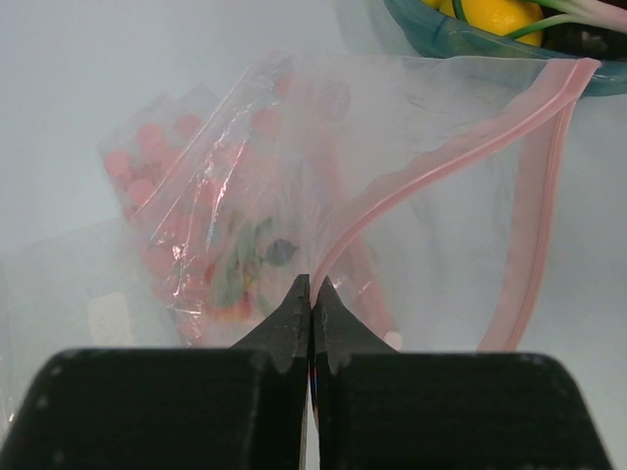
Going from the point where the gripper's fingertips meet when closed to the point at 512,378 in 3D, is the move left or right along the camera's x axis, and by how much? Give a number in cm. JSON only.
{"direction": "right", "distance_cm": 1.8}

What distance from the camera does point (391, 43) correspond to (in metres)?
0.36

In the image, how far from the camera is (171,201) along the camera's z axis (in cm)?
34.9

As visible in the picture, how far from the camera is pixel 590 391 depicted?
11.12 inches

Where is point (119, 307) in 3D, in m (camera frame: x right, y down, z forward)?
(-0.177, 0.066, 0.335)

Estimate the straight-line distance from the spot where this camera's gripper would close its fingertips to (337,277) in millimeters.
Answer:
175

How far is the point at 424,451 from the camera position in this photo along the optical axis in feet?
0.10

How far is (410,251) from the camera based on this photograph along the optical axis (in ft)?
1.08

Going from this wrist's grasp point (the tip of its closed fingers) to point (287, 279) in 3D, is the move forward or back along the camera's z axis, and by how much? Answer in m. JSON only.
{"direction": "forward", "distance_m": 0.164}

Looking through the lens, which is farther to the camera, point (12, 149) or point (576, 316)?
point (12, 149)

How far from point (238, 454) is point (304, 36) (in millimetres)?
399

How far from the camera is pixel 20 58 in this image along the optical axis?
0.39 m

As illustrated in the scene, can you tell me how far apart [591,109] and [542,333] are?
7.71 inches

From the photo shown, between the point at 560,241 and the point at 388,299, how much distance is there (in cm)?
14.6

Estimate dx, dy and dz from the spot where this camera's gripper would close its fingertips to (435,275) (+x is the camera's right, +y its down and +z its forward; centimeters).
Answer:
(10.1, 1.8, 17.7)

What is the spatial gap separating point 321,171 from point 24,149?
0.30 meters

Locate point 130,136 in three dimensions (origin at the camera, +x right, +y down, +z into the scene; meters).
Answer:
(-0.181, -0.093, 0.366)

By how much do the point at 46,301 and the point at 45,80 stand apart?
0.22 metres

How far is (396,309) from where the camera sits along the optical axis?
12.62 inches

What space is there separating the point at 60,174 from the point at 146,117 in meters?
0.10

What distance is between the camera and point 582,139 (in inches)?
12.68

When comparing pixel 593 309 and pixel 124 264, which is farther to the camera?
pixel 124 264

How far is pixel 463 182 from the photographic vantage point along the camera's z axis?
336mm

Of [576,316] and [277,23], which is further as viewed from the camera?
[277,23]

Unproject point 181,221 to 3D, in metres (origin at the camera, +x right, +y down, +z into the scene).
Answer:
(-0.124, -0.011, 0.344)
